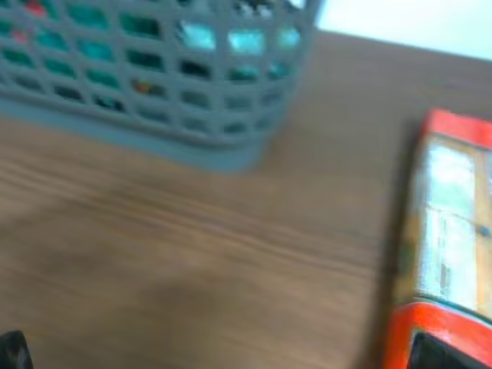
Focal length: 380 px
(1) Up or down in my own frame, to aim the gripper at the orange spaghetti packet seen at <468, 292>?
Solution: Down.
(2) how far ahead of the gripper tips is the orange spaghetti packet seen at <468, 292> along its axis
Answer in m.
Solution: 0.113 meters.
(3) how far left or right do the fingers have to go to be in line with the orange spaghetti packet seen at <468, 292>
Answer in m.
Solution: Right: 0.146 meters.
